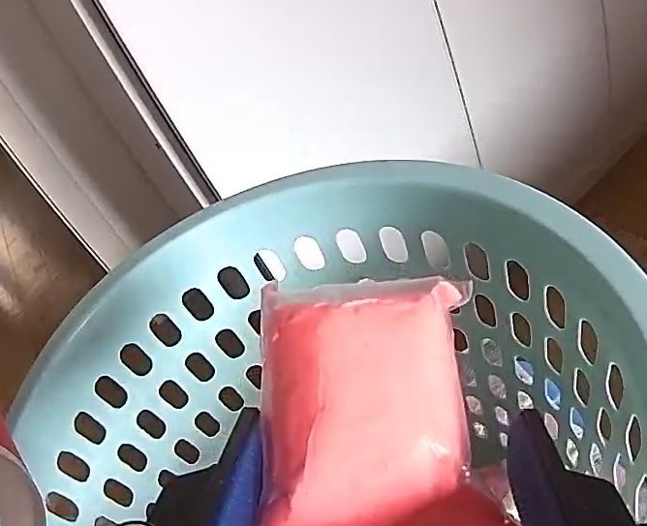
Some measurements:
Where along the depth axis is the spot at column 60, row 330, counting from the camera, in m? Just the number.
0.256
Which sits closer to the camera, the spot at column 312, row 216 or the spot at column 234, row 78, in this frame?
spot at column 312, row 216
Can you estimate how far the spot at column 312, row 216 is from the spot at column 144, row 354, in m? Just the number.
0.108
